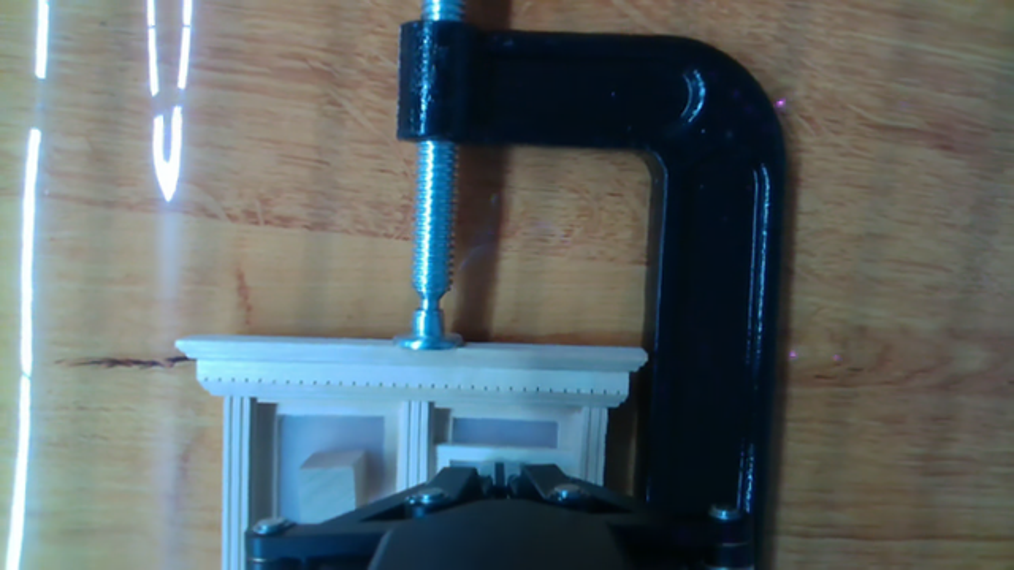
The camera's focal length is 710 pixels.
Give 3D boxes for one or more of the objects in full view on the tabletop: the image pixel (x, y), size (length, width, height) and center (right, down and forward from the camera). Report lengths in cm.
1. black C-clamp: [710, 138], [21.0, 10.7, 2.9], [5.7, -1.3, 24.9] cm

